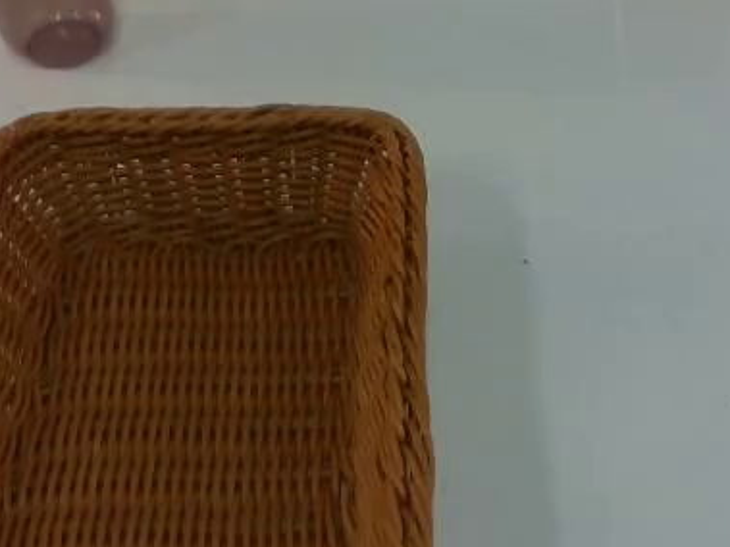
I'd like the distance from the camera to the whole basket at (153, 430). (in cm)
48.3 cm, roughly.
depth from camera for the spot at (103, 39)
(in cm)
About 68.1 cm.
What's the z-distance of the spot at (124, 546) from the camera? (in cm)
Depth: 44.4 cm.
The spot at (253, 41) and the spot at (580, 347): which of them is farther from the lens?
The spot at (253, 41) is the more distant one.
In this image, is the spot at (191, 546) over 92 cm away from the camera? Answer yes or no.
No
